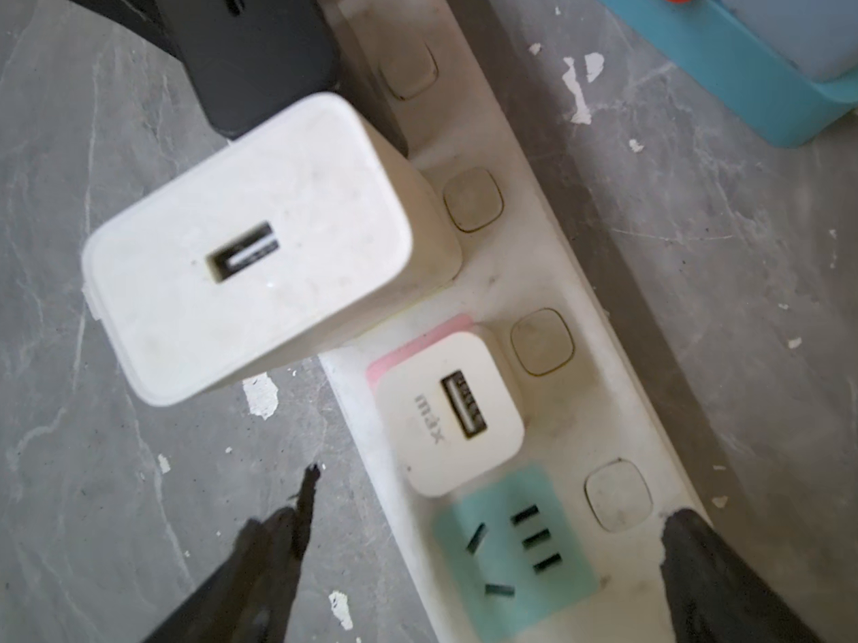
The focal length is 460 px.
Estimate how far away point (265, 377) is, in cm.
16.4
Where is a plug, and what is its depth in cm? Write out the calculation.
Location: (446, 396)
Edges: (390, 441), (511, 381)
Apparent size = sqrt((511 - 390)**2 + (441 - 381)**2) = 135 px
Real size ~ 2.7 cm
Depth = focal length * real size / apparent size = 460 * 2.7 / 135 = 9.2 cm
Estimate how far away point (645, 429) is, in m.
0.119
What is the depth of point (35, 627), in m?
0.166
